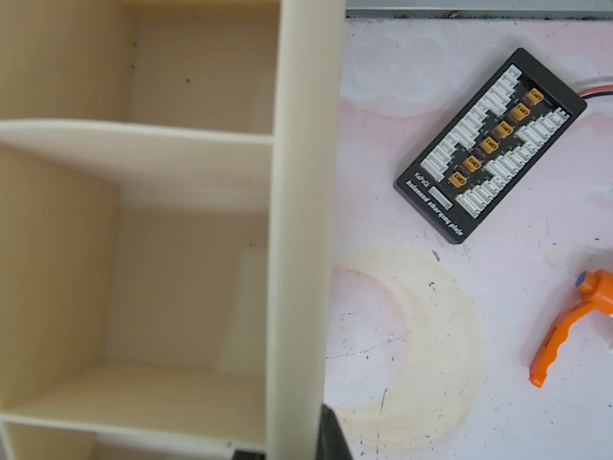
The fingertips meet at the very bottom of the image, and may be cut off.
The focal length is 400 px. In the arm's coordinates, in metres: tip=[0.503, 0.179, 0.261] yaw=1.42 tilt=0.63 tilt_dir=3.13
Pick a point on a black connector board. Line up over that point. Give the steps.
Black connector board: pixel (524, 108)
Going straight down, the gripper lands at: (286, 437)
Offset right in the image ≈ 0.165 m
Offset up in the image ≈ 0.160 m
Image right, in the arm's axes = (cos(yaw), sin(yaw)) = (cos(1.42), sin(1.42)) = (0.150, 0.989)
Image up, in the arm's axes = (-sin(yaw), cos(yaw)) = (-0.989, 0.150)
Move = offset right × image right + offset up × image up = 0.165 × (0.150, 0.989) + 0.160 × (-0.989, 0.150) = (-0.133, 0.187) m
Target = tip + move = (0.503, 0.179) + (-0.133, 0.187) = (0.370, 0.366) m
Length of the move = √((-0.133)² + 0.187²) = 0.229 m
Lined up before the move (within 0.02 m)? 0.229 ≥ 0.02, so no
